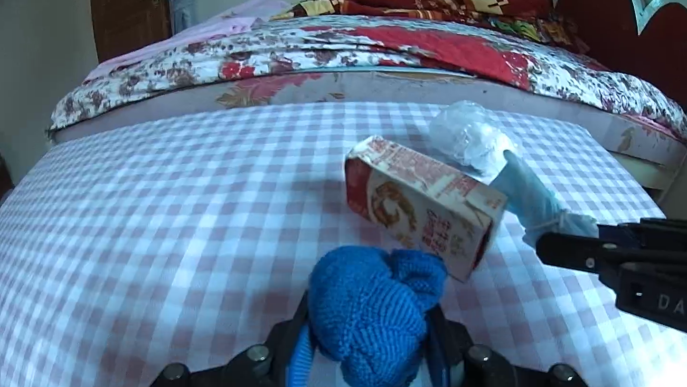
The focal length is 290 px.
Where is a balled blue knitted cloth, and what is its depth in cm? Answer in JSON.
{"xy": [370, 297], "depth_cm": 9.0}
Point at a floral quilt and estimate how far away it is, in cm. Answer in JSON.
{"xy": [330, 42], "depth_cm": 40.5}
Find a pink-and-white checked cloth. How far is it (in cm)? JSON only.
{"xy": [148, 246], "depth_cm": 18.8}
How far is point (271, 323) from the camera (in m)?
0.154
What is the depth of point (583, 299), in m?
0.160
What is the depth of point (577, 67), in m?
0.473
